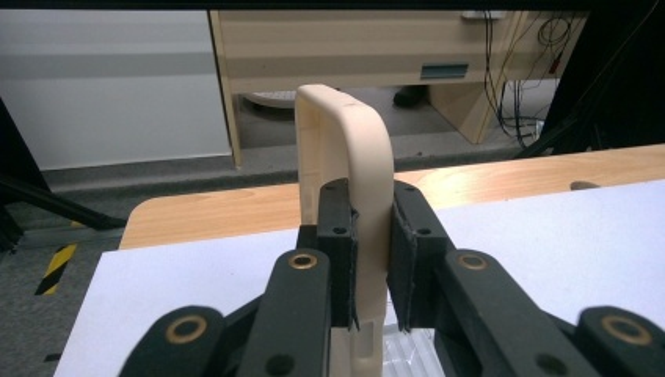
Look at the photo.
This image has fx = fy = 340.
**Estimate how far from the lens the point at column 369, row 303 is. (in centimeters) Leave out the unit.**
10.3

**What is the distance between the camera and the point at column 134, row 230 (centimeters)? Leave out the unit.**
34.8

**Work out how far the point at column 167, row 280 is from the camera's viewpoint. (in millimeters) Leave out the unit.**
277

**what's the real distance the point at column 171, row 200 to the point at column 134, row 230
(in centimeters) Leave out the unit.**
5.2

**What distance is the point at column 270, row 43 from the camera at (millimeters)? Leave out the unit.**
1207

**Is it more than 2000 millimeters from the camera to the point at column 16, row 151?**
No.

